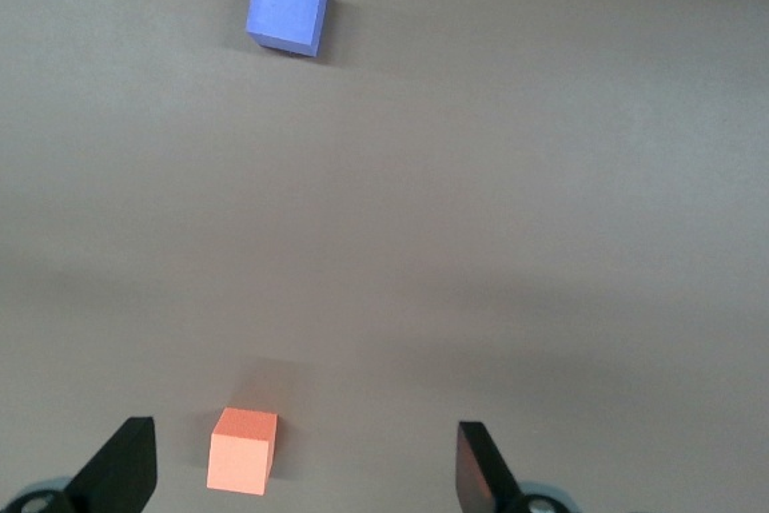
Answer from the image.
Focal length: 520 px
width of the orange block in scene	6.3 cm
